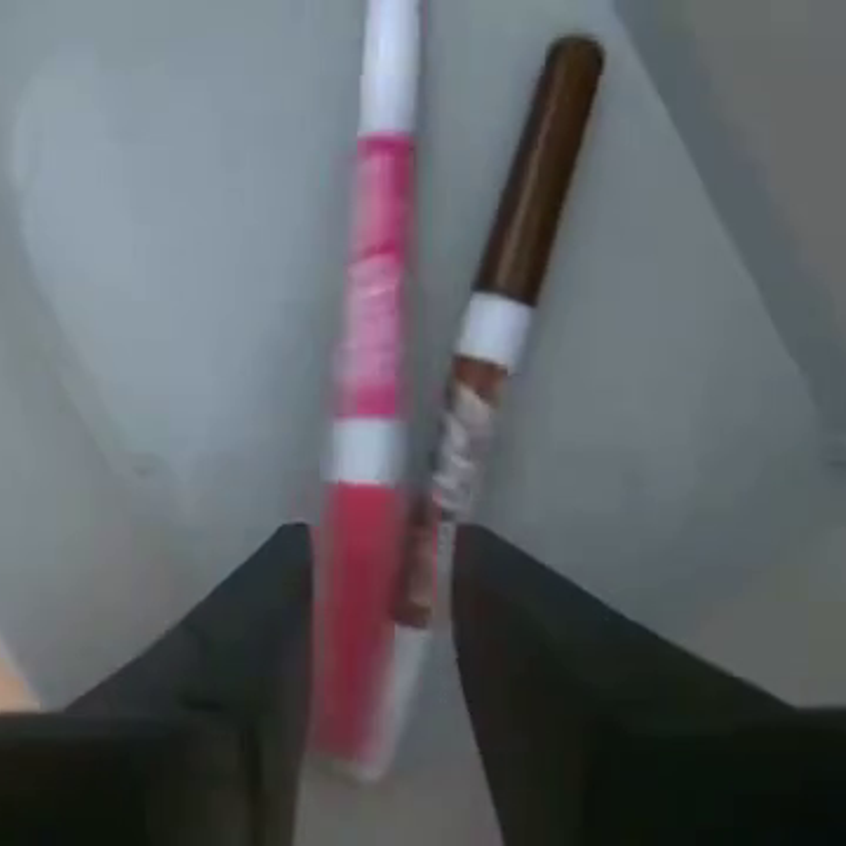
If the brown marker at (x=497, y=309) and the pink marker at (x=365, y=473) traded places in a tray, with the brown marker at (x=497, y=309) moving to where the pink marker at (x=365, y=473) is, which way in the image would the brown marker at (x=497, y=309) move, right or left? left
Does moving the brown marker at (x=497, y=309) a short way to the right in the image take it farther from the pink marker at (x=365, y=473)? yes
